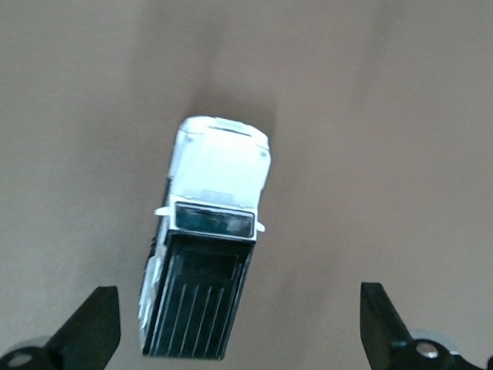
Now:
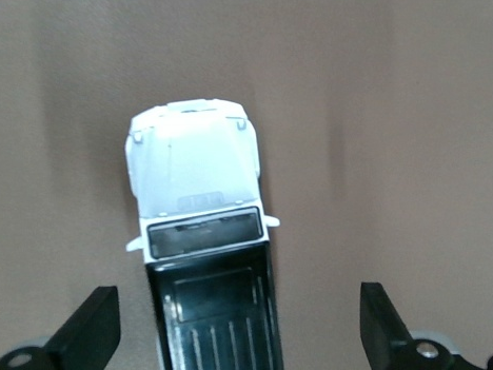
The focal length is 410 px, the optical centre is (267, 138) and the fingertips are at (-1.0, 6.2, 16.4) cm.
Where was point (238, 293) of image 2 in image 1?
[223, 269]
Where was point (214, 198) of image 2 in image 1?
[226, 198]
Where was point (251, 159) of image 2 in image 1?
[261, 179]
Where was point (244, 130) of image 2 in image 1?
[264, 157]
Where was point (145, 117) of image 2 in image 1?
[198, 122]
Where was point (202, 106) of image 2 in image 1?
[240, 129]
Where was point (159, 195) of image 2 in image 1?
[191, 183]
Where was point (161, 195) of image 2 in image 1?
[192, 183]
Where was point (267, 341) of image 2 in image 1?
[229, 306]
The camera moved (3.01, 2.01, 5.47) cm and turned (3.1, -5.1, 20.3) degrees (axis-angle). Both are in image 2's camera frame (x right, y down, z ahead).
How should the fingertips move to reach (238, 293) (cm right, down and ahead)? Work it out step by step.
In image 1: (223, 269)
Lens distortion: small
Without the rotation = (223, 269) rotated by (-3.1, 5.1, -20.3) degrees = (311, 294)
Parallax in x = 311 − 238 = 73 px
Pixels from centre = 311 − 267 = 44 px
Depth = (focal length × move right − pixels from centre × move ahead) / parallax = (410 × 3.01 − 44 × 5.47) / 73 = (1234.1 − 240.68) / 73 = 993.42 / 73 = 13.6 cm
Right of the camera = (x − centre x) × depth / focal length = (238 − 267) × 13.6 / 410 = -1.0 cm
Down from the camera = (y − centre y) × depth / focal length = (293 − 138) × 13.6 / 410 = 5.1 cm
From the fingertips = (right, down, depth) − fingertips = (-1.0, 5.1, 13.6) − (-1.0, 6.2, 16.4) = (0.0, -1.1, -2.8) cm
Between the fingers? maybe
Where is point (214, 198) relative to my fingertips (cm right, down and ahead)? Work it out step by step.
In image 1: (226, 198)
Lens distortion: small
Without the rotation = (226, 198) rotated by (-3.1, 5.1, -20.3) degrees = (289, 224)
Parallax in x = 289 − 214 = 75 px
Pixels from centre = 289 − 267 = 22 px
Depth = (focal length × move right − pixels from centre × move ahead) / parallax = (410 × 3.01 − 22 × 5.47) / 75 = (1234.1 − 120.34) / 75 = 1113.76 / 75 = 14.9 cm
Right of the camera = (x − centre x) × depth / focal length = (214 − 267) × 14.9 / 410 = -1.9 cm
Down from the camera = (y − centre y) × depth / focal length = (198 − 138) × 14.9 / 410 = 2.2 cm
From the fingertips = (right, down, depth) − fingertips = (-1.9, 2.2, 14.9) − (-1.0, 6.2, 16.4) = (-0.9, -4.0, -1.5) cm
Between the fingers? no
